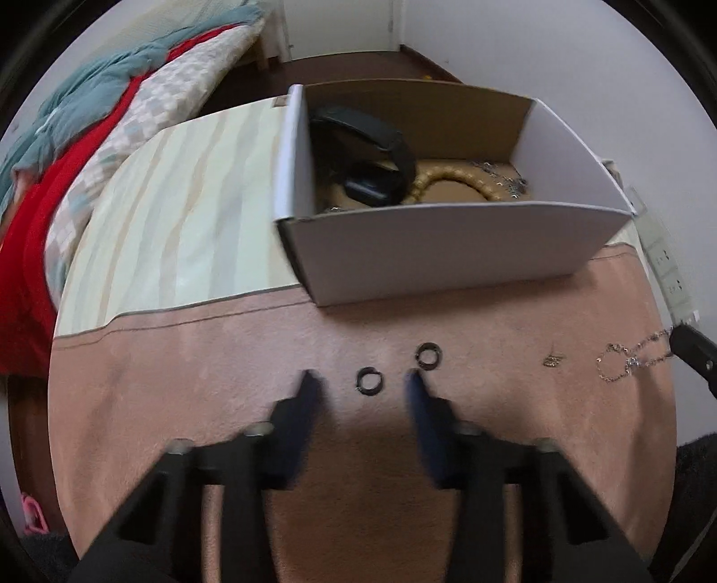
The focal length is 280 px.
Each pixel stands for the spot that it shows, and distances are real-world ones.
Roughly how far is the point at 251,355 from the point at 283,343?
19 millimetres

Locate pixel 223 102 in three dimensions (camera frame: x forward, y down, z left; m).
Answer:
(1.152, -1.198, 0.815)

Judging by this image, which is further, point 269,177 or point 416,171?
point 269,177

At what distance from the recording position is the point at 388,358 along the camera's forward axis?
0.439ft

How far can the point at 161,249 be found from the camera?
0.164 m

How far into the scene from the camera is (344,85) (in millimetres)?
131

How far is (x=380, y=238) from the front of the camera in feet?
0.310

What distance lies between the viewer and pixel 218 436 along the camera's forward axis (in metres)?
0.117

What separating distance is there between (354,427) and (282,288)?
84mm

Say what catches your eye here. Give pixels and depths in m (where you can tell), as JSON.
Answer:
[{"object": "striped cloth", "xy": [188, 201], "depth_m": 0.182}, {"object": "black watch band", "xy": [372, 147]}, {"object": "small gold earring", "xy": [551, 358], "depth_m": 0.130}, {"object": "thin silver chain", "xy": [515, 187]}, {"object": "open white cardboard box", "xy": [448, 251], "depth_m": 0.108}, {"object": "small dark ring", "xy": [369, 380]}]

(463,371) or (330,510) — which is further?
(463,371)

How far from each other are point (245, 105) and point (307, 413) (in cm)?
34.5

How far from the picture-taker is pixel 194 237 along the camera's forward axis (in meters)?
0.166

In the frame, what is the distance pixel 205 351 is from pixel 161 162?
0.786 ft

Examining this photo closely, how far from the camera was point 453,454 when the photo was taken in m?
0.069

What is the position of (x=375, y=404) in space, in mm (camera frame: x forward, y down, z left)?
(125, 47, -7)

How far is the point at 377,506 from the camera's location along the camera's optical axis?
0.104 m

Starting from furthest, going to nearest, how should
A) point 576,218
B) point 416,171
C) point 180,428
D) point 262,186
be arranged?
point 262,186 > point 416,171 > point 180,428 > point 576,218
